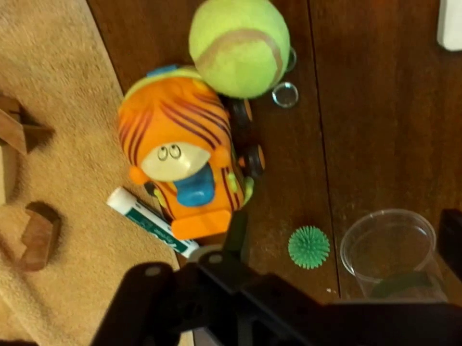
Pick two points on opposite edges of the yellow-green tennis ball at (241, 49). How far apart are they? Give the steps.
True span ≈ 6.1 cm
Edge pixels: (188, 49), (291, 49)
Span in pixels = 291 - 188 = 103 px
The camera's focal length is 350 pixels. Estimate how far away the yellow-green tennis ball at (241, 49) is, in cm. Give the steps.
Depth = focal length · true span / span in pixels = 350 · 6.1 / 103 = 20.7 cm
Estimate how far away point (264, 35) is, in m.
0.194
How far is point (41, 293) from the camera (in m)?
0.366
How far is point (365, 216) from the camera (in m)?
0.335
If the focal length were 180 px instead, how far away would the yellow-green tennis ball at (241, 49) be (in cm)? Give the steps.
Depth = focal length · true span / span in pixels = 180 · 6.1 / 103 = 10.7 cm
